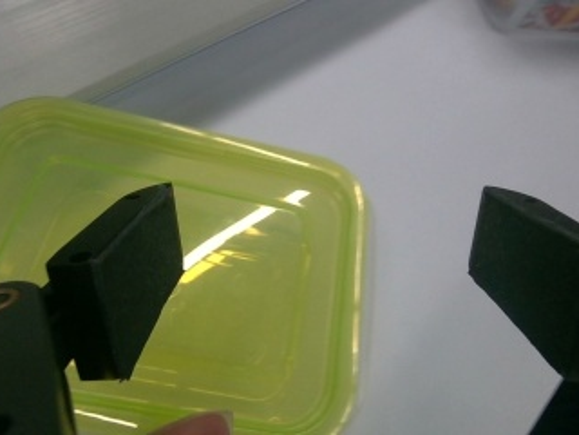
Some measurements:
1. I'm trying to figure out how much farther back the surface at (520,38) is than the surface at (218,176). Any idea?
Seen from the camera, the surface at (520,38) lies further off than the surface at (218,176) by about 14.2 cm.
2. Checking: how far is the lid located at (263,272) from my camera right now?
The distance between the camera and the lid located at (263,272) comes out to 19.1 cm.
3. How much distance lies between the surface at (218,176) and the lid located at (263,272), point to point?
A string stretched from the surface at (218,176) to the lid located at (263,272) would measure 5.4 cm.
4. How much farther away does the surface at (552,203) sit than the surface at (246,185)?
The depth gap between the surface at (246,185) and the farther surface at (552,203) is 7.3 cm.
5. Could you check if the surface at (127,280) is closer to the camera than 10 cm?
yes
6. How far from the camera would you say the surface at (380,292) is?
The camera is separated from the surface at (380,292) by 19.8 cm.
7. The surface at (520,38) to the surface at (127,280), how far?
The distance separating the surface at (520,38) and the surface at (127,280) is roughly 35.0 cm.
